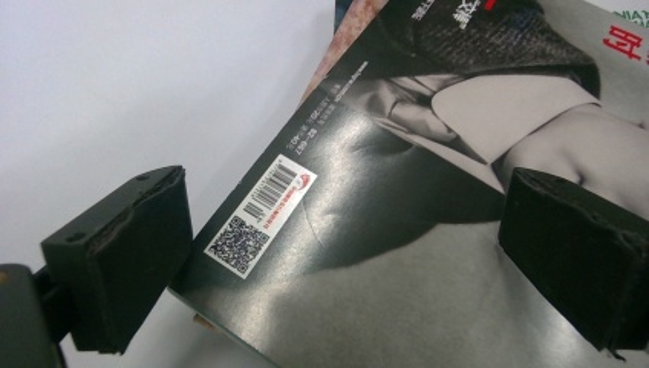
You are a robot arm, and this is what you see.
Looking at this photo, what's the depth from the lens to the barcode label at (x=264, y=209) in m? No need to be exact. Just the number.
0.10
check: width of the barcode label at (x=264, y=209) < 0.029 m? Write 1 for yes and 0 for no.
1
